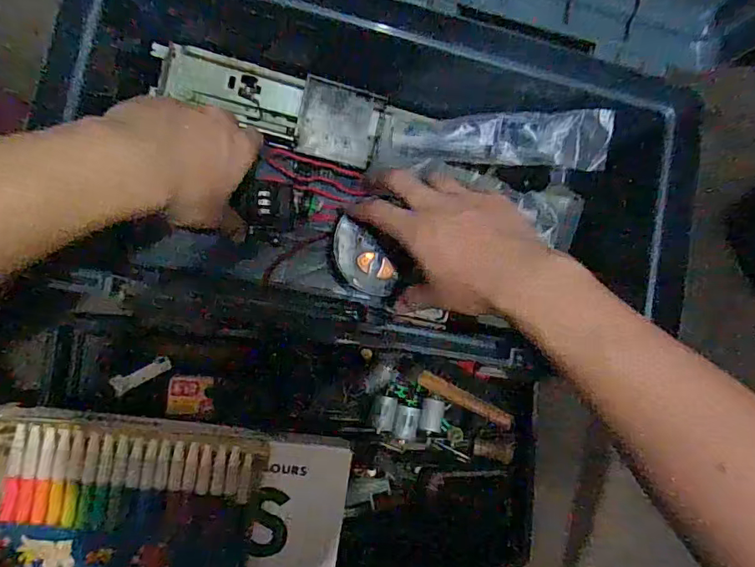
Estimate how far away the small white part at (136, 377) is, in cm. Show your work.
Opposite edges: (112, 389), (170, 360)
Actual size ≈ 5.9 cm
Size in pixels = √((170 − 112)² + (389 − 360)²) = 65 px
Focal length ≈ 500 px
Depth = focal length × actual size / size in pixels = 500 × 5.9 / 65 = 45.4 cm
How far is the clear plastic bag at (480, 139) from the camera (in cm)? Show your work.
Opposite edges: (380, 140), (611, 139)
Actual size ≈ 20.8 cm
Size in pixels = √((611 − 380)² + (140 − 139)²) = 231 px
Depth = focal length × actual size / size in pixels = 500 × 20.8 / 231 = 45.0 cm
